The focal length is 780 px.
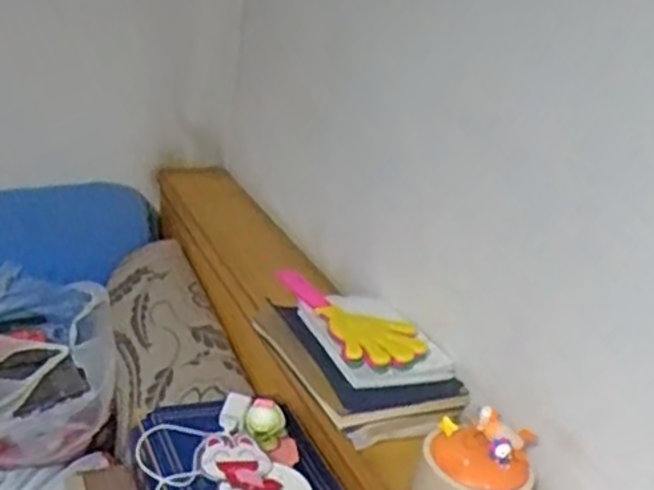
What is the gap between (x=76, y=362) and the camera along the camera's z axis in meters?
1.480

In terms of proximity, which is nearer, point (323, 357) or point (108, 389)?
point (323, 357)

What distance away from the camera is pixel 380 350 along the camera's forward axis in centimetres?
92.4

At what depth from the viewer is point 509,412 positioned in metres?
0.920

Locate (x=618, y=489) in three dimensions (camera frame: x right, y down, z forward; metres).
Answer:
(0.276, 0.232, 0.752)

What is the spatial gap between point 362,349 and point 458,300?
0.171 m

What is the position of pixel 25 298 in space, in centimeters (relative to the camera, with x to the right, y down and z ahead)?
(-58.4, 10.5, 148.6)

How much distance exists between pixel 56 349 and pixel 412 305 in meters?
0.738

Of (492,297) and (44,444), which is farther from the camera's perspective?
(44,444)

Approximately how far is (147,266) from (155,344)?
0.584 feet

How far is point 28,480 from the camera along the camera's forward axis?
1271 mm

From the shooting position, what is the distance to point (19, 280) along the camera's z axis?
56.79 inches

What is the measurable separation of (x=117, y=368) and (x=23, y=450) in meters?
0.206

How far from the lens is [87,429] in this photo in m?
1.349

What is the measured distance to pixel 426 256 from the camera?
1.103 metres

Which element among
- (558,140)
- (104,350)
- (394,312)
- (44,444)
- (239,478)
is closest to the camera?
(239,478)

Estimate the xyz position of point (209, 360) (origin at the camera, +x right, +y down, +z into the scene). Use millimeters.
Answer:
(-187, 184, 1239)

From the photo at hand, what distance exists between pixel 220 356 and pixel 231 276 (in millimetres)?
172

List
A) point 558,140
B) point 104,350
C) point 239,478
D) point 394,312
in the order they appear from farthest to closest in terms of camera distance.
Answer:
point 104,350 > point 394,312 > point 558,140 > point 239,478

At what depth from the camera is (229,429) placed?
940mm

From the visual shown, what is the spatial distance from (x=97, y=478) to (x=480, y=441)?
1.530 feet

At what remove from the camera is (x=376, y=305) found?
1113mm

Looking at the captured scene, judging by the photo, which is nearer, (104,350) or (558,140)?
(558,140)
